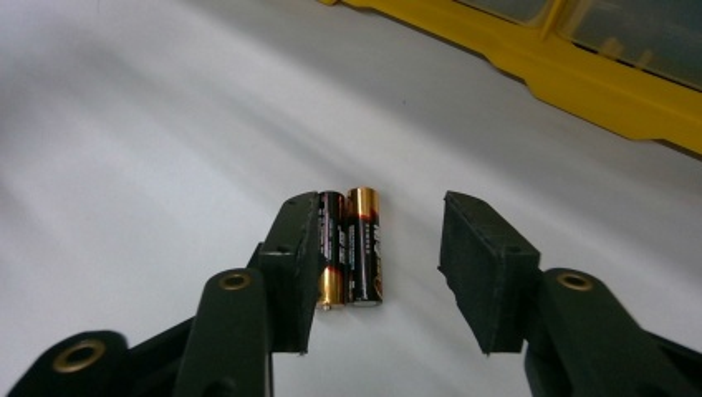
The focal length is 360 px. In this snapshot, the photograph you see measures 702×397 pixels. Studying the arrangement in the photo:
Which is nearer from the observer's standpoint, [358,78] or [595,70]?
[595,70]

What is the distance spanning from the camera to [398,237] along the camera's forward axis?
0.159m

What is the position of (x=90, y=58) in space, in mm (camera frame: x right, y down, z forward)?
(-174, -94, 239)

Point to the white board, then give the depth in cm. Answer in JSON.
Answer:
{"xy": [125, 166], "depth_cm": 19.4}

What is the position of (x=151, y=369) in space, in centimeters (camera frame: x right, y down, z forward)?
(-3.4, 2.9, 6.1)

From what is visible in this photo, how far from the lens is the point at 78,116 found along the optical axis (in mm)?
216

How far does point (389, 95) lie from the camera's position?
0.197 m

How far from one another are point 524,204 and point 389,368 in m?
0.091

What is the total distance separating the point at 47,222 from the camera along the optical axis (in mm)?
182

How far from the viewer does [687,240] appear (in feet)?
0.474

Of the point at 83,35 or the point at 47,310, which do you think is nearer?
the point at 47,310

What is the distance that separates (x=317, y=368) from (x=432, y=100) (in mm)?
142

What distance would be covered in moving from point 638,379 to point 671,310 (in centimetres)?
12.0

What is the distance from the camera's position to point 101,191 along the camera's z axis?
0.188 meters

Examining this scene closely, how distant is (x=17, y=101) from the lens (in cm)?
22.7

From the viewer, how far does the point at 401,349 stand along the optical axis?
0.137 m

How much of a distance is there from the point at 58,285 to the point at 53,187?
0.194 feet

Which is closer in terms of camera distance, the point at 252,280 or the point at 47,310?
the point at 252,280
